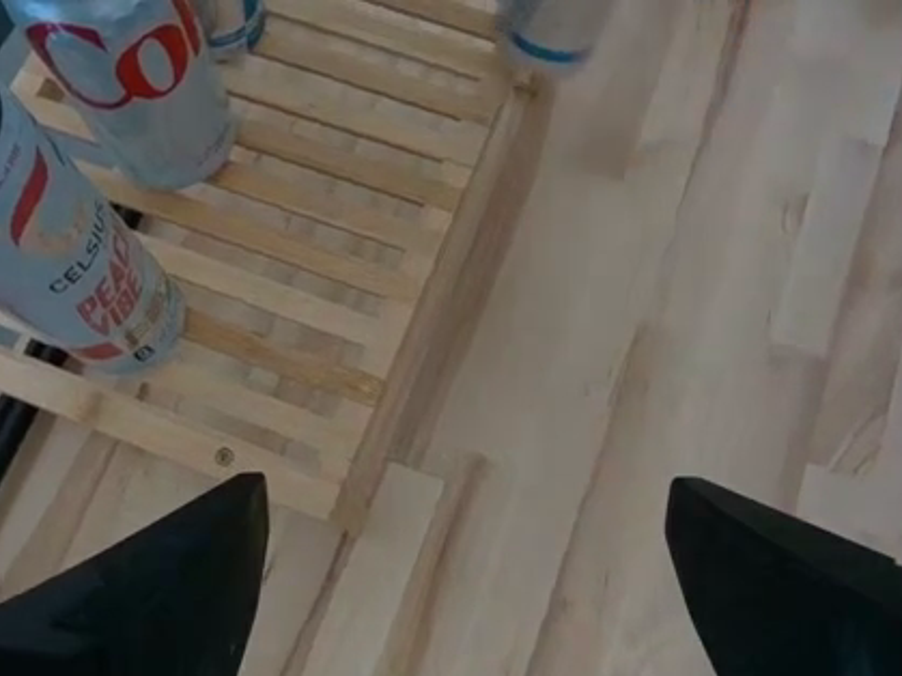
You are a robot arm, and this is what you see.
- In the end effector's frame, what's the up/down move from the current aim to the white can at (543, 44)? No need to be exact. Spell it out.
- Up ten centimetres
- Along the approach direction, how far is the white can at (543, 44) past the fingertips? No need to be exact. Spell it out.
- Twenty-seven centimetres
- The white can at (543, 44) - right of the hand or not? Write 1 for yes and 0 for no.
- 1
